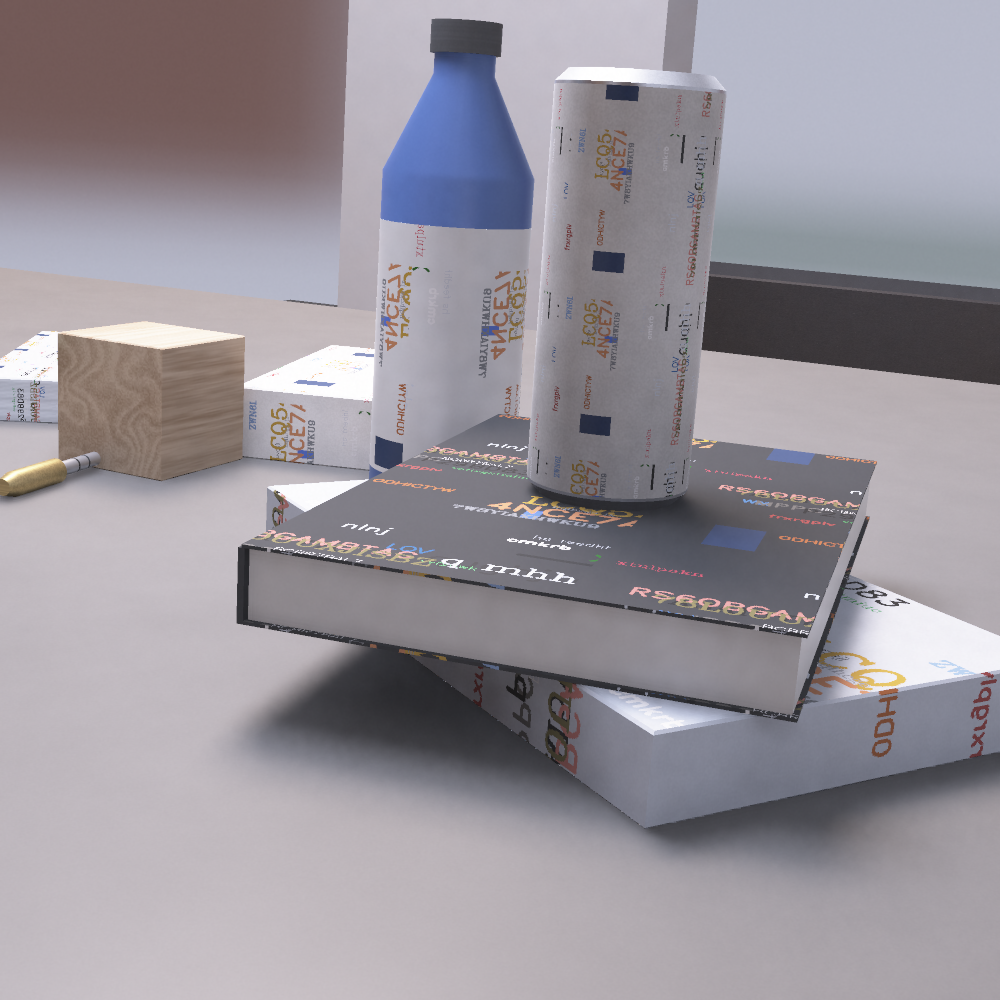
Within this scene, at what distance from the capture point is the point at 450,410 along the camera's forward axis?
0.628 metres

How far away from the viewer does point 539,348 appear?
471 millimetres

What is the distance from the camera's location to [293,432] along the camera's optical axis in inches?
28.17

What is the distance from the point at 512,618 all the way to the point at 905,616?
0.141m

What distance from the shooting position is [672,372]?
459mm

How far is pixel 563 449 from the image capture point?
18.31 inches

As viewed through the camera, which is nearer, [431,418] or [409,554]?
[409,554]

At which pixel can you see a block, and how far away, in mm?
(151, 398), 660 mm

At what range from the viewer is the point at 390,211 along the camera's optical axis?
62.3 cm

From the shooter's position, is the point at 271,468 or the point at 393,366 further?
the point at 271,468

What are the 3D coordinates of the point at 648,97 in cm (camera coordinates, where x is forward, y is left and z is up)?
(43.4, -4.3, 11.8)

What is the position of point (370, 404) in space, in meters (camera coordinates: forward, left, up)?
(0.705, 0.062, 0.045)

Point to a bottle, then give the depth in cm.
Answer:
(451, 255), 61.2 cm

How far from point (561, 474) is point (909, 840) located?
0.159 meters

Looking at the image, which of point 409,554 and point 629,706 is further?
point 409,554

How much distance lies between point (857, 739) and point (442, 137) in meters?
0.326

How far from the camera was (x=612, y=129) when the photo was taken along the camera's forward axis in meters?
0.438

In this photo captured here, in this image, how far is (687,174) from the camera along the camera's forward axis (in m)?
0.443

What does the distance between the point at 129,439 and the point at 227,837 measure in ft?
1.174
